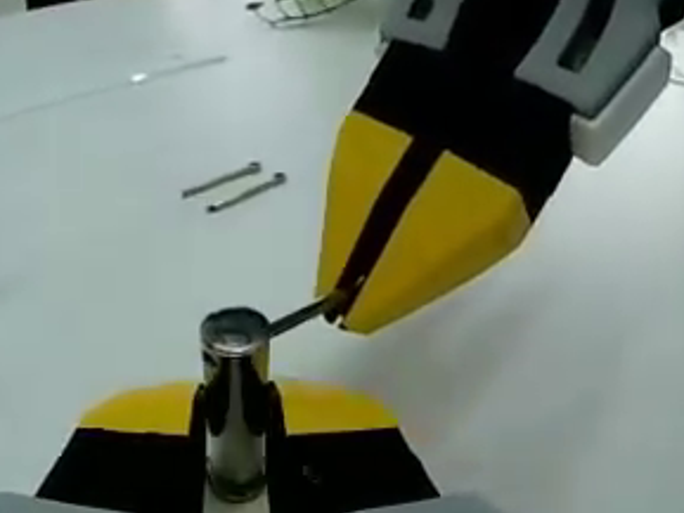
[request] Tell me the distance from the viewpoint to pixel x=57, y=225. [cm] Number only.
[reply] 21.4
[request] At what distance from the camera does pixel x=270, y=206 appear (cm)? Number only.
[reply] 25.1
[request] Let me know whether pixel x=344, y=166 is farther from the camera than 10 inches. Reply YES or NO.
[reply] NO
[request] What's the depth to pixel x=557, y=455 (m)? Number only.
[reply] 0.146
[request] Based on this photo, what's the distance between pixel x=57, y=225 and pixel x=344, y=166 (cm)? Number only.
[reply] 16.7
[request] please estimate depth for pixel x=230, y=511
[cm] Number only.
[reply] 12.3
